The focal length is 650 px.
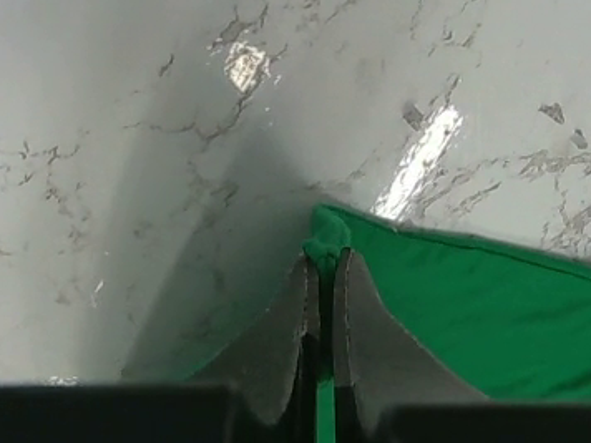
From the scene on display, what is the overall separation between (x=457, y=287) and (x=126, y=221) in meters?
0.139

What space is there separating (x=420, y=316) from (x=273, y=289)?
69 mm

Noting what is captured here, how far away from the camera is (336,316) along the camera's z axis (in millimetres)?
106

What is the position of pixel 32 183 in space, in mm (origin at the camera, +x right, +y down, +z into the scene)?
(-77, -11, 195)

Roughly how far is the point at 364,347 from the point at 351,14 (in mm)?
138

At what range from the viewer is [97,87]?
0.614 ft

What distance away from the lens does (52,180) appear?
197 mm

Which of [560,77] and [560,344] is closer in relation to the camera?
[560,77]

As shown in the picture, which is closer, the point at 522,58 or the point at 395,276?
the point at 522,58

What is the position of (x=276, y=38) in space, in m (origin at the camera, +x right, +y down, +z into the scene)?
(-0.006, -0.056, 0.196)

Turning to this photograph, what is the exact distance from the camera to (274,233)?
232mm

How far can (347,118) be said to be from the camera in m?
0.218

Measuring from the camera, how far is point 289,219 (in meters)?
0.231

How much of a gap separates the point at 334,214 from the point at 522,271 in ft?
0.329

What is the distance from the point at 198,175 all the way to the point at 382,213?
0.073 m

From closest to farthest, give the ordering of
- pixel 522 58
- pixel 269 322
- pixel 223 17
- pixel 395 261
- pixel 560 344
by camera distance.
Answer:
pixel 269 322 < pixel 223 17 < pixel 522 58 < pixel 395 261 < pixel 560 344

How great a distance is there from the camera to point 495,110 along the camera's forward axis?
237mm

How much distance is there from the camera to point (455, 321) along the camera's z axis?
0.283 metres

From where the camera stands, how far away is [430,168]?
24.0 cm

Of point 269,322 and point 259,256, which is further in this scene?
point 259,256

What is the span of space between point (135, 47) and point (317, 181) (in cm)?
7.7

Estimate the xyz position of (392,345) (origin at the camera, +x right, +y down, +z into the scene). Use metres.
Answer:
(0.014, 0.017, 0.090)

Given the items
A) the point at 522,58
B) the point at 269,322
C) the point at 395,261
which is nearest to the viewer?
the point at 269,322
